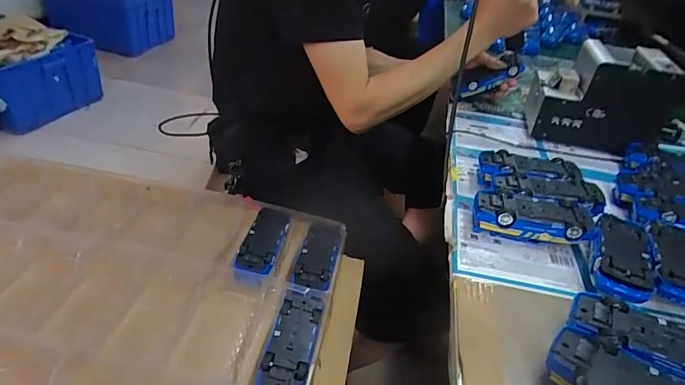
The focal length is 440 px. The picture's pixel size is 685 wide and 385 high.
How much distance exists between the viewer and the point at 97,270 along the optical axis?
56.9 centimetres

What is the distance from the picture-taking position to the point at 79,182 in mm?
732

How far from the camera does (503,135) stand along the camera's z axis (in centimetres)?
77.9

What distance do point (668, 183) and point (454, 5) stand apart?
1.280 metres

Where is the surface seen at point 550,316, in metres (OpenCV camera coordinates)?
(0.202, 0.120, 0.428)

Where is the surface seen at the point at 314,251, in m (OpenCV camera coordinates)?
(-0.041, 0.086, 0.646)

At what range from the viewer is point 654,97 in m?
0.688

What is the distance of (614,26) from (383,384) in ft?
4.803

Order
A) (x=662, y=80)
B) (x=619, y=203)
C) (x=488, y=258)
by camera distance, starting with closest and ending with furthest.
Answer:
(x=488, y=258) < (x=619, y=203) < (x=662, y=80)

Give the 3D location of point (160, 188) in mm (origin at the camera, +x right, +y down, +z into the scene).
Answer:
(-302, -7, 730)

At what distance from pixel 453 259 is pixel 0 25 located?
258.1 centimetres

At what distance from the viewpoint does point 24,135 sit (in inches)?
75.25

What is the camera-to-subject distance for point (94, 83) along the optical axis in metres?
2.187

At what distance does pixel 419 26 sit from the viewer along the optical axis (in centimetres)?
197.8

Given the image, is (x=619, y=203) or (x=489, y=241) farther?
(x=619, y=203)

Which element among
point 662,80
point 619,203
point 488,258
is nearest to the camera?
point 488,258

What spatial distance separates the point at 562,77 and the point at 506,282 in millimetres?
457

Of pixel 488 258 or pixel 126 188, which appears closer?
pixel 488 258

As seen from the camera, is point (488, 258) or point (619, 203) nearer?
point (488, 258)

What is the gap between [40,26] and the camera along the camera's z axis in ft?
6.947

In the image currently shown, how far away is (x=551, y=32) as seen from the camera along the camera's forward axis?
1.447 m

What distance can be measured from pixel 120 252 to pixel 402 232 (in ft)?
1.785

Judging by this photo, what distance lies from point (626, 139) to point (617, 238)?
327 mm
